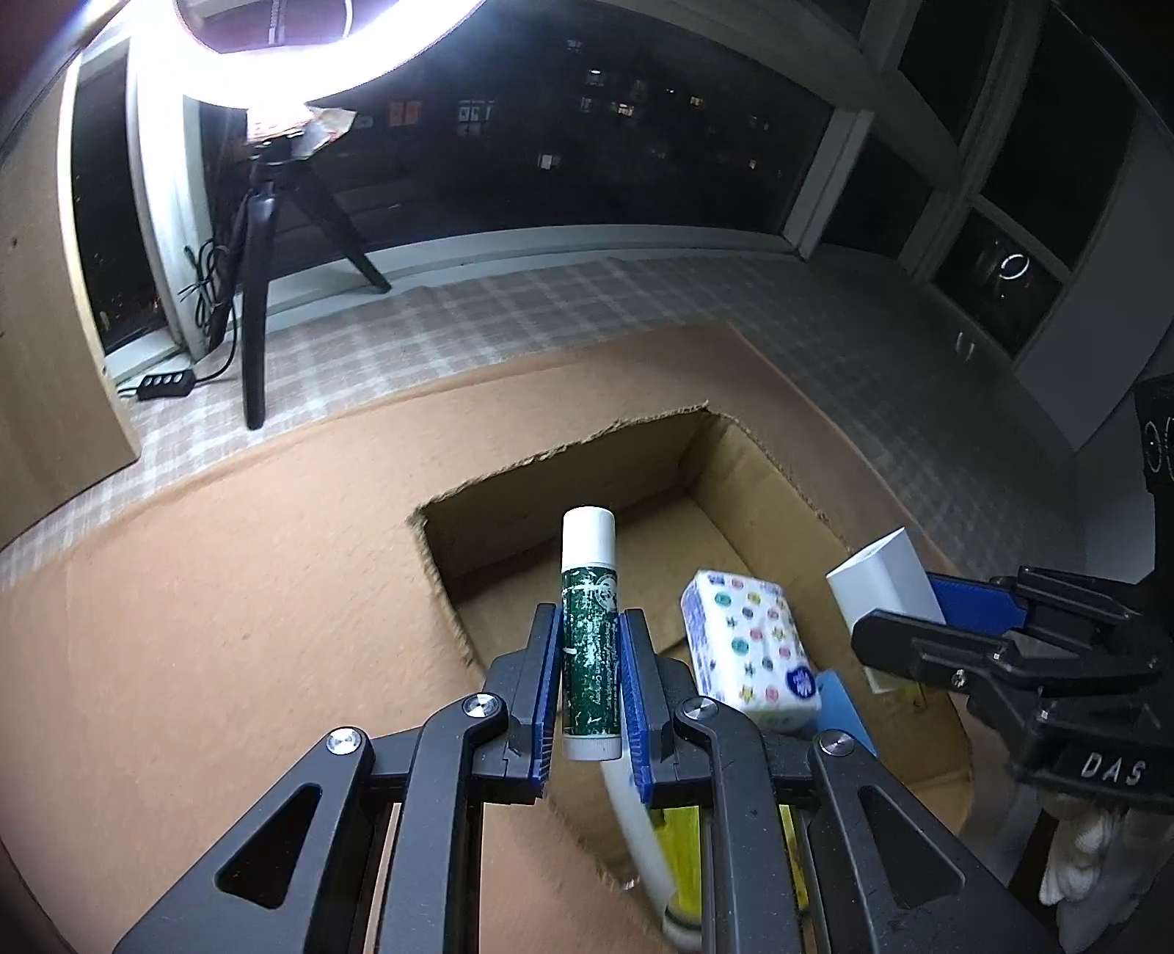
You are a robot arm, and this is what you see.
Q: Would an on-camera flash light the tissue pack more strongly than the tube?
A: No
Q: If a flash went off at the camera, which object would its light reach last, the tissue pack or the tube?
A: The tissue pack
